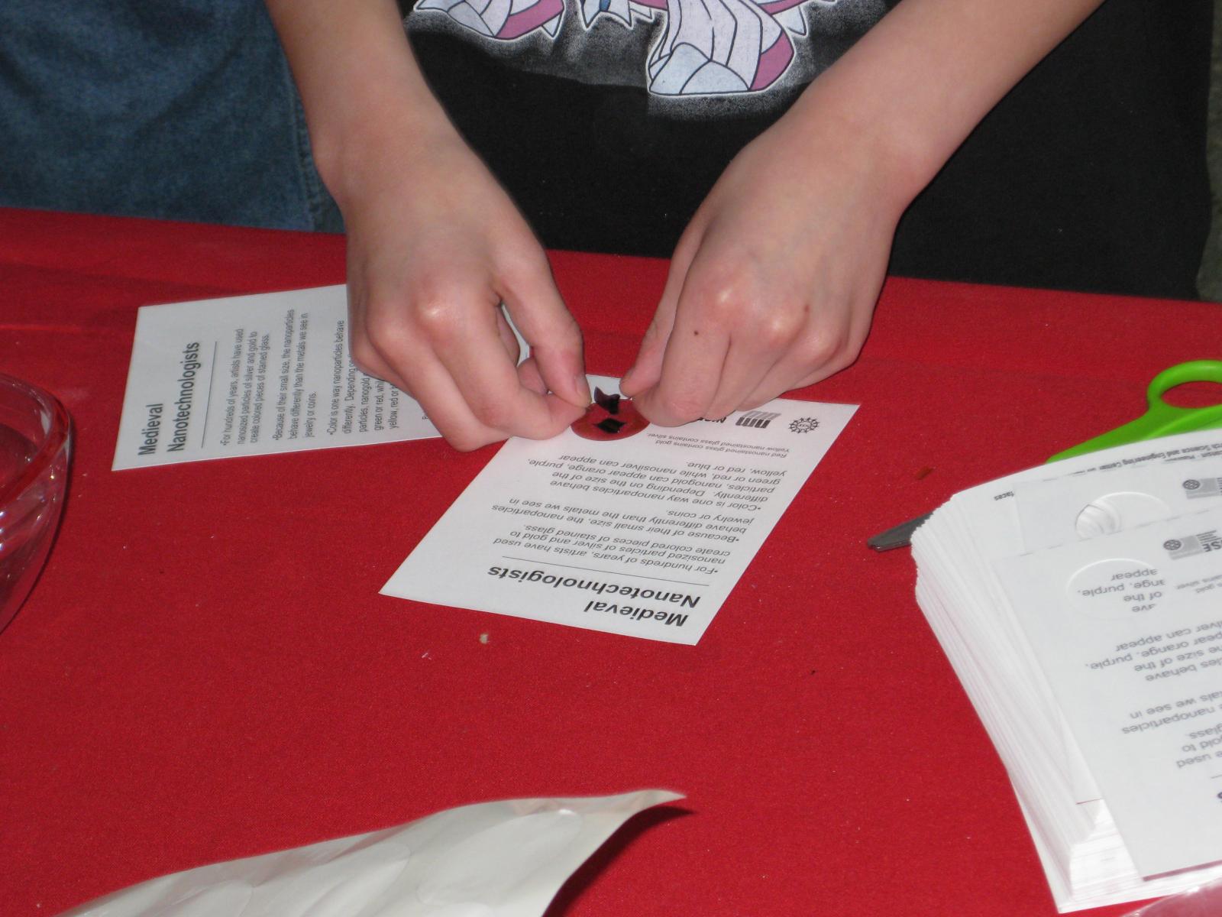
### Actual length of the white paper card near (623, 520), please.
approximately 14 centimeters

### Quick one: depth of the white paper card near (623, 520)?
approximately 49 centimeters

